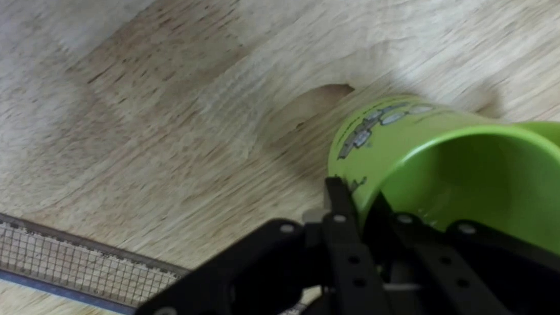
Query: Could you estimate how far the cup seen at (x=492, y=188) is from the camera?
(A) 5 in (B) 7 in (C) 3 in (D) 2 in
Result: B
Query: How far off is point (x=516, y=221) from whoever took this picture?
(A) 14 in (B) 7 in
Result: B
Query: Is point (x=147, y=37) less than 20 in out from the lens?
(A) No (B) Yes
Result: B
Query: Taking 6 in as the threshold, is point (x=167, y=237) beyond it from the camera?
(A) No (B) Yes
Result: B
